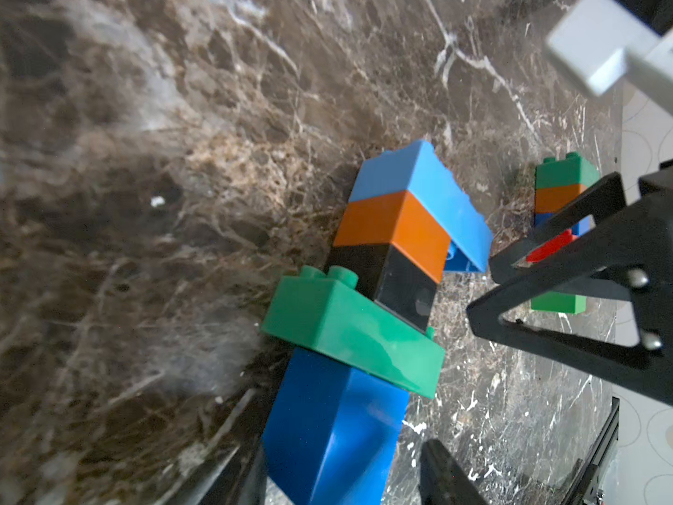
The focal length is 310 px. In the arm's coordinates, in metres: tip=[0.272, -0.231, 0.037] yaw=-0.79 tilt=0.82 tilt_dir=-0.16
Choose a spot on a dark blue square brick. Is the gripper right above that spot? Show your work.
Dark blue square brick: at (328, 411)
Spot straight below the gripper: (340, 457)
Offset right in the image ~ -0.005 m
Offset up in the image ~ 0.015 m
Image right, in the arm's axes = (cos(yaw), sin(yaw)) = (cos(-0.79), sin(-0.79)) = (0.704, -0.710)
Image up, in the arm's axes = (-sin(yaw), cos(yaw)) = (0.710, 0.704)
Move = offset right * image right + offset up * image up = -0.005 * (0.704, -0.710) + 0.015 * (0.710, 0.704) = (0.007, 0.014) m
New position = tip + move = (0.272, -0.231) + (0.007, 0.014) = (0.279, -0.217) m
Distance to move = sqrt(0.007**2 + 0.014**2) = 0.016 m
Lined up (within 0.02 m)? 0.016 < 0.02, so yes
